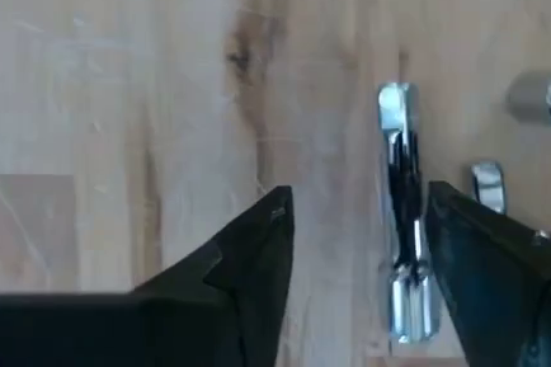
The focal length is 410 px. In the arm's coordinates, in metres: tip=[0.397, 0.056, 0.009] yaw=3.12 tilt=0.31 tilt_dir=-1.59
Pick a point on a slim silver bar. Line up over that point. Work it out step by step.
Slim silver bar: at (400, 201)
Spot straight below the gripper: (350, 197)
Error right in the picture ≈ 0.014 m
Error up in the picture ≈ -0.001 m
Picture right, in the arm's axes = (cos(yaw), sin(yaw)) = (cos(3.12), sin(3.12)) = (-1.000, 0.022)
Picture up, in the arm's axes = (-sin(yaw), cos(yaw)) = (-0.022, -1.000)
Move = error right × picture right + error up × picture up = 0.014 × (-1.000, 0.022) + (-0.001) × (-0.022, -1.000) = (-0.014, 0.001) m
Target = tip + move = (0.397, 0.056) + (-0.014, 0.001) = (0.383, 0.057) m
Distance to move = √((-0.014)² + 0.001²) = 0.014 m
Lined up before the move (within 0.02 m)? 0.014 < 0.02, so yes
